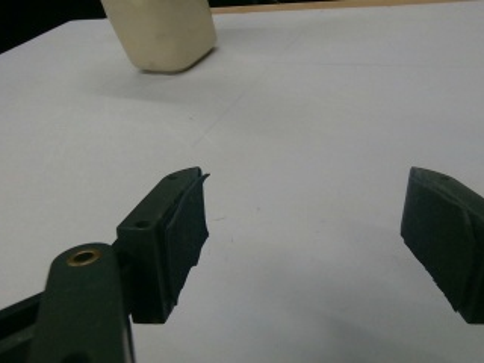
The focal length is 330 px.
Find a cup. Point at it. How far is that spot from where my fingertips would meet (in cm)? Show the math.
Where the fingertips would meet: at (303, 200), depth: about 11.2 cm
Cup: at (162, 31), depth: about 30.5 cm
Forward = object depth - fingertip depth = 30.5 - 11.2 = 19.3 cm
Right of the fingertips: about -11.6 cm
Down from the fingertips: about -14.7 cm
Straight-line distance = sqrt(forward^2 + right^2 + down^2) = sqrt(19.3^2 + (-11.6)^2 + (-14.7)^2) = 26.9 cm
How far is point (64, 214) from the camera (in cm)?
20.8
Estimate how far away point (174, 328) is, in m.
0.140
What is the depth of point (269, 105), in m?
0.260
